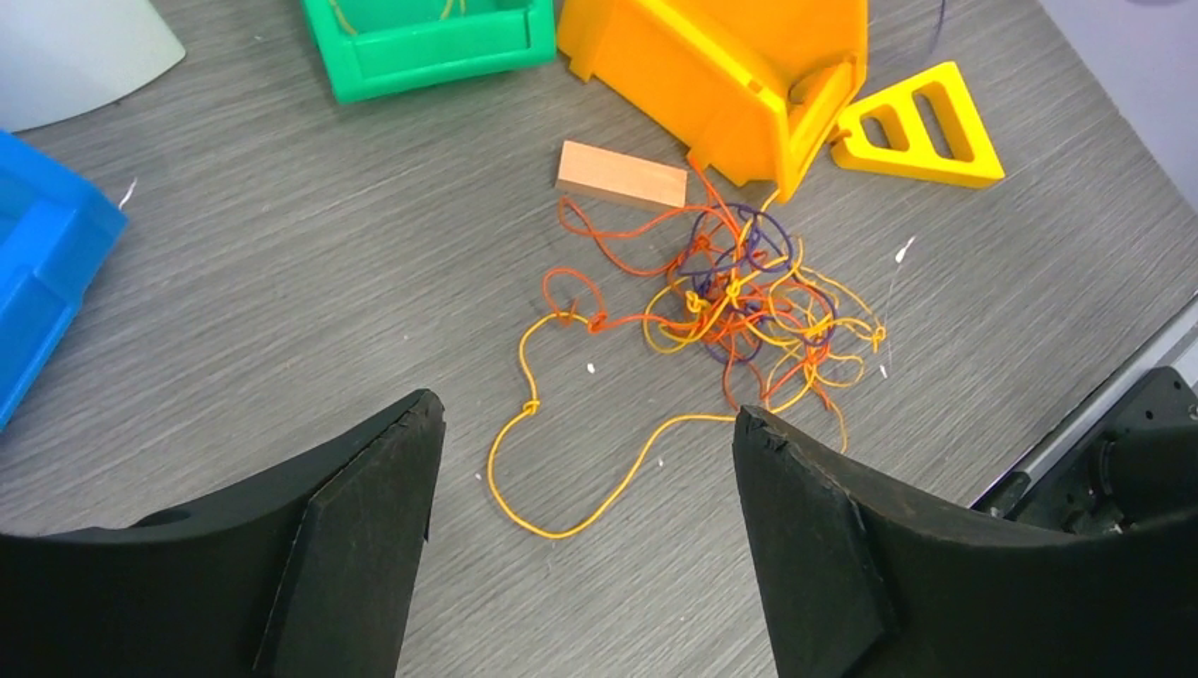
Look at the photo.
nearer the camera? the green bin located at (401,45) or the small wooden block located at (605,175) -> The green bin
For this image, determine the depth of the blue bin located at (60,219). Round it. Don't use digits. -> Twenty-three centimetres
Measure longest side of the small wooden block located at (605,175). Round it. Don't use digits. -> Seven centimetres
